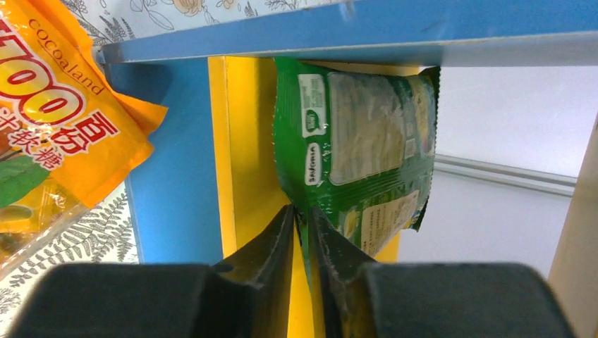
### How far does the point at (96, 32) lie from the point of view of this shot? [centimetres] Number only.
20.3

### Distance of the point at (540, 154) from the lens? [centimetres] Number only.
49.5

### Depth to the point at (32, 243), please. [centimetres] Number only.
15.8

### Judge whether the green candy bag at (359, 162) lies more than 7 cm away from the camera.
yes

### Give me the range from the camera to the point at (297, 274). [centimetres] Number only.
18.4

